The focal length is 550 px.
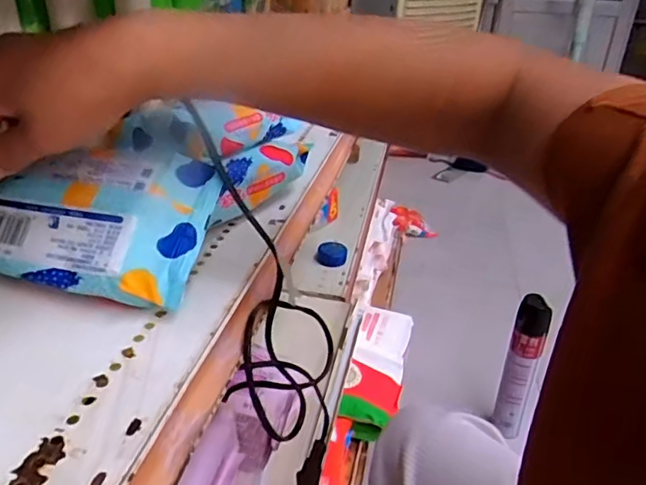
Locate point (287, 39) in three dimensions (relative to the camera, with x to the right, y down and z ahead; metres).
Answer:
(-0.019, -0.110, 0.298)

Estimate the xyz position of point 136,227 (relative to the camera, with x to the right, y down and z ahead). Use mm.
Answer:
(-110, -9, 323)

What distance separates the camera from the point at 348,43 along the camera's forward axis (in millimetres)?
301

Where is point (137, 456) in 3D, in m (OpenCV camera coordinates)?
(-0.082, 0.095, 0.243)

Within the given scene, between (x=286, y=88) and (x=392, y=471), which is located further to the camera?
(x=392, y=471)

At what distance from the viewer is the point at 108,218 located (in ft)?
1.090

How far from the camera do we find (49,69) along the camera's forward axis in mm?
286

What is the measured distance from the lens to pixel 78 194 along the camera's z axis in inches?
13.40

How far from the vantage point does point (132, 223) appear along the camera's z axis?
32.4 centimetres

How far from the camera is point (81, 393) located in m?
0.276

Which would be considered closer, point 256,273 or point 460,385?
point 256,273

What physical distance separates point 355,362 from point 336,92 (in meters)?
0.859

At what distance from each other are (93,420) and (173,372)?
1.77 inches

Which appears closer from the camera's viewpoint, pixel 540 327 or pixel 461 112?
pixel 461 112

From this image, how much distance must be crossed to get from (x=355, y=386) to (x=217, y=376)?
75.8cm

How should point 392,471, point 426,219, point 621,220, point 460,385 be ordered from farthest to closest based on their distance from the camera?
point 426,219
point 460,385
point 392,471
point 621,220

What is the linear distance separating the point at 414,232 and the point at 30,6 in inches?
60.91

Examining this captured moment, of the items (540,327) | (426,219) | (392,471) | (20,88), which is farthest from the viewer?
(426,219)

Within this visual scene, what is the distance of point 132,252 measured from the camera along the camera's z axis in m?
0.319

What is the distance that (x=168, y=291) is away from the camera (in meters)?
0.325

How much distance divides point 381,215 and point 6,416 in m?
1.378

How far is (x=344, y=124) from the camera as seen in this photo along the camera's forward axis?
1.102 feet

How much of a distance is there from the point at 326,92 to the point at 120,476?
21.9cm
